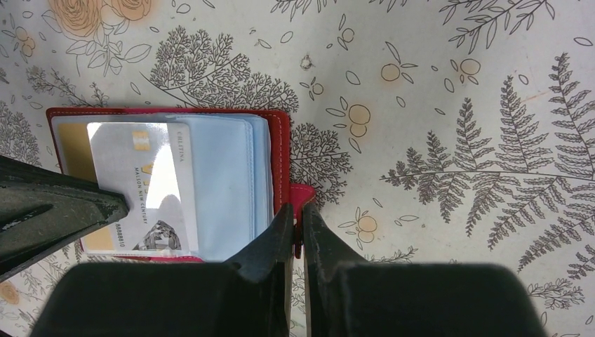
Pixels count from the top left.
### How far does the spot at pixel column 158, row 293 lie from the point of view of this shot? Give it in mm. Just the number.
32

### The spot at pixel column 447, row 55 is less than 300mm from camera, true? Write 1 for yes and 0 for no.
1

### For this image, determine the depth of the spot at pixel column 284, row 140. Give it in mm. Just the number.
164

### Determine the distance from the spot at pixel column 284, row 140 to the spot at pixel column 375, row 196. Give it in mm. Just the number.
57

